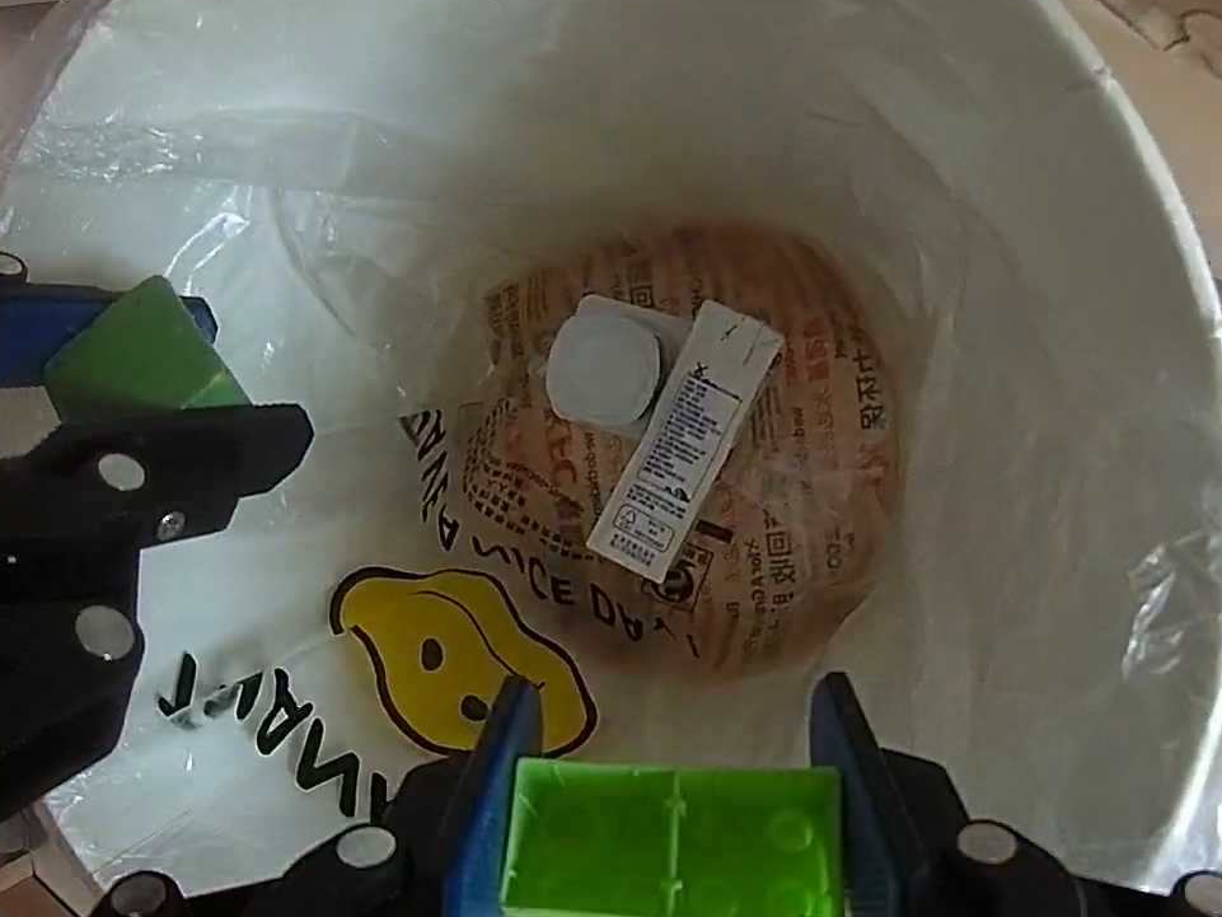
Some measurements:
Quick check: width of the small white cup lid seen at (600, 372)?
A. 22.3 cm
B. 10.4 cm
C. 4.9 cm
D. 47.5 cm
C
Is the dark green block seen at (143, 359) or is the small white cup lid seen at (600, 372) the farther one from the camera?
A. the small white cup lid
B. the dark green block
A
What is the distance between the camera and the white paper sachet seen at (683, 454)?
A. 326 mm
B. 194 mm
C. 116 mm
A
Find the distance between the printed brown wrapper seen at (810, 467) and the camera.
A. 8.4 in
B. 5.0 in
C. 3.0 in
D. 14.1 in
D
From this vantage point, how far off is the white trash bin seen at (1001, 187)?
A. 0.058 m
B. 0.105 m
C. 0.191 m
B
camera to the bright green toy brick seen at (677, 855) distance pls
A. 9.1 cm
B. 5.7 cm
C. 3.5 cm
A
